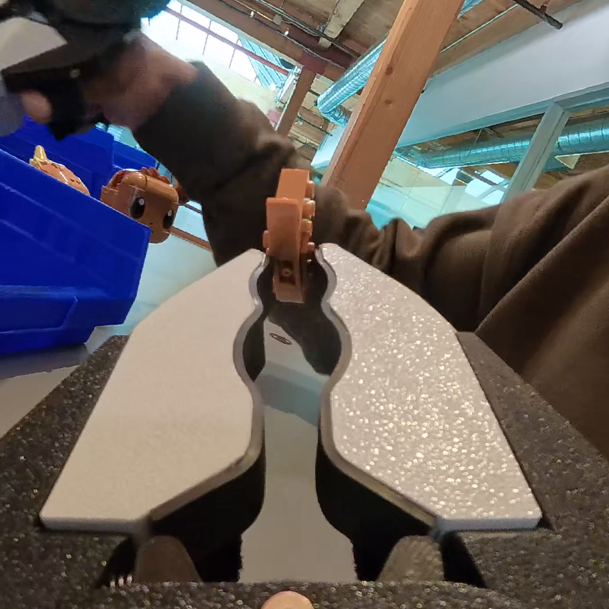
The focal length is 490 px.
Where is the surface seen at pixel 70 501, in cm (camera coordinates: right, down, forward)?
(-3.1, 2.6, 6.6)

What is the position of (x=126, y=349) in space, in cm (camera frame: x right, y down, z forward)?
(-3.3, 0.8, 9.2)

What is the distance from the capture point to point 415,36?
1.768 meters

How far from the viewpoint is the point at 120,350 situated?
9.1cm

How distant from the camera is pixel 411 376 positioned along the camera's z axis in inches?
3.40

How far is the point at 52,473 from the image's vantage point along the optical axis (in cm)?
6.9

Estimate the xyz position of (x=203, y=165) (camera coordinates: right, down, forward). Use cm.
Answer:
(-7.7, -10.6, 36.5)

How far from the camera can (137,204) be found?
48.4 centimetres

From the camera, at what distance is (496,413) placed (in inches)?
3.13

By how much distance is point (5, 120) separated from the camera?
0.934ft

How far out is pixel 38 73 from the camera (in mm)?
256

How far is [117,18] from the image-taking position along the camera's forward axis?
275 millimetres
